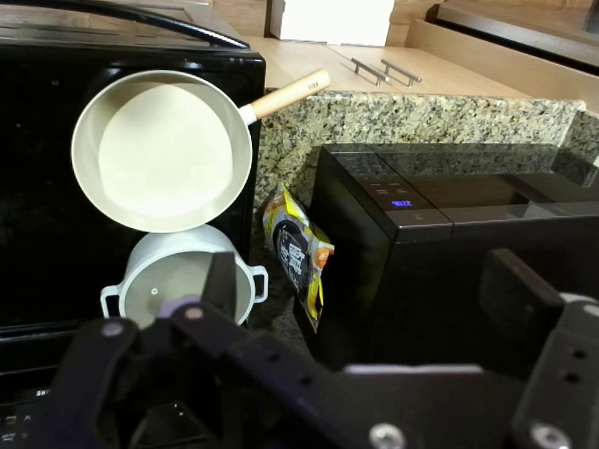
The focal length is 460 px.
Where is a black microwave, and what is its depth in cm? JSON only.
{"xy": [435, 261], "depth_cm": 74.1}
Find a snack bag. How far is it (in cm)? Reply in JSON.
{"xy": [296, 255], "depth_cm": 86.3}
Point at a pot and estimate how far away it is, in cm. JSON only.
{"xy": [174, 275], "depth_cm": 85.4}
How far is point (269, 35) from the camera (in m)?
1.54
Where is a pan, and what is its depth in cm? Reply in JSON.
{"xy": [162, 149], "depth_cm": 83.4}
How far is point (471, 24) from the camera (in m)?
1.51
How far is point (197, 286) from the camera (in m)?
0.88
